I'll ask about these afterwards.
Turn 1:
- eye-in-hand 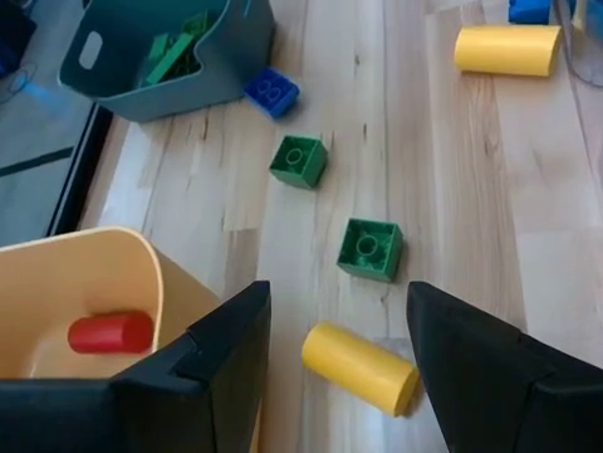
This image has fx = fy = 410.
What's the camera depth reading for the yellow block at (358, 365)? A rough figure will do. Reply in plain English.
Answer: Approximately 22 cm.
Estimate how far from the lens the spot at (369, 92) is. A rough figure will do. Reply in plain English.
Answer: I'd estimate 33 cm.
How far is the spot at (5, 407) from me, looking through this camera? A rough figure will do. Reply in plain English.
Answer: 4 cm from the camera.
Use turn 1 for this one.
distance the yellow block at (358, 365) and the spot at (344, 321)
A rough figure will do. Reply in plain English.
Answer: I get 5 cm.
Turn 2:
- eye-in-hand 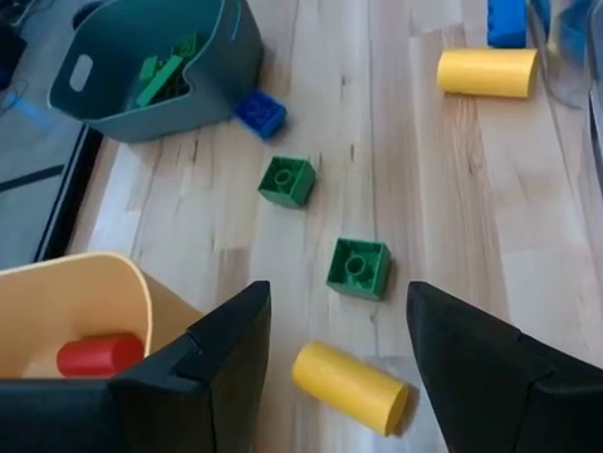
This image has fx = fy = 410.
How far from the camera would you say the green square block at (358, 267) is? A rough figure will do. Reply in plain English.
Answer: Around 26 cm.
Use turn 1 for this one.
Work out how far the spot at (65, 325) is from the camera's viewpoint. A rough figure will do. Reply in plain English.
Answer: Roughly 34 cm.
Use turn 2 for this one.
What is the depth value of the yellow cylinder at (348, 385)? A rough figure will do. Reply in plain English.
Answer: Looks like 22 cm.
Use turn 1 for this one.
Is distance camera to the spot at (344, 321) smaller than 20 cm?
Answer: Nope
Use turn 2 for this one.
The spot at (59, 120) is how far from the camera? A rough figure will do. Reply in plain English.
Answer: 262 cm or so.
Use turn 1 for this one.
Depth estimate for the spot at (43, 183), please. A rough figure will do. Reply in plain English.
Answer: 234 cm, roughly.
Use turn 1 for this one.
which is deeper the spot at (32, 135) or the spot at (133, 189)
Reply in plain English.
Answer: The spot at (32, 135), I'd say.
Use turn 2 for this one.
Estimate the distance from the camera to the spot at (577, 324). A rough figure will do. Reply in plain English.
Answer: About 21 cm.
